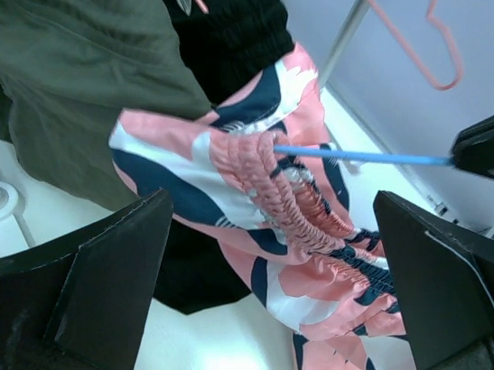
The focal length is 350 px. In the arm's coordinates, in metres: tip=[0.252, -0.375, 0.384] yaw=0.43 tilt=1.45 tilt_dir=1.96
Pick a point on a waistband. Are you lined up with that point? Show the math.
Waistband: pixel (260, 180)
Spot straight below the gripper: (188, 323)
Offset right in the image: about 0.003 m
Offset up in the image: about 0.031 m
Image right, in the arm's axes = (cos(yaw), sin(yaw)) = (cos(0.43), sin(0.43)) = (0.909, 0.417)
Image up, in the arm's axes = (-sin(yaw), cos(yaw)) = (-0.417, 0.909)
Move = offset right * image right + offset up * image up = 0.003 * (0.909, 0.417) + 0.031 * (-0.417, 0.909) = (-0.010, 0.029) m
Goal = tip + move = (0.252, -0.375) + (-0.010, 0.029) = (0.242, -0.346) m
Length of the move = sqrt((-0.010)^2 + 0.029^2) = 0.031 m
Lined up (within 0.02 m)? 0.031 >= 0.02, so no
